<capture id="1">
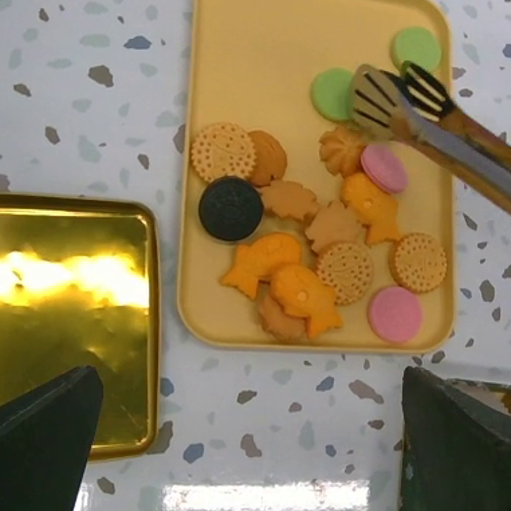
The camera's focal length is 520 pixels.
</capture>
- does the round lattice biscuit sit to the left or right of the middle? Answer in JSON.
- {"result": "right"}
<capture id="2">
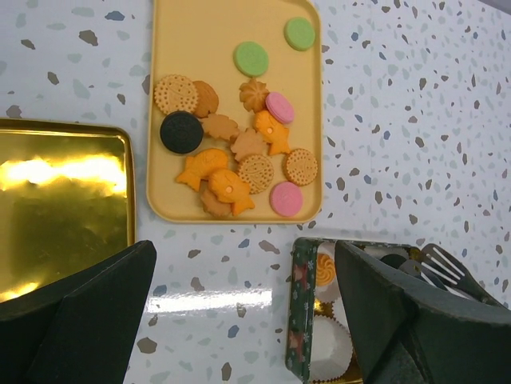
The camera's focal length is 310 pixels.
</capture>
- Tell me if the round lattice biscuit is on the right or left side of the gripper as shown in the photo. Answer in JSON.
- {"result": "left"}
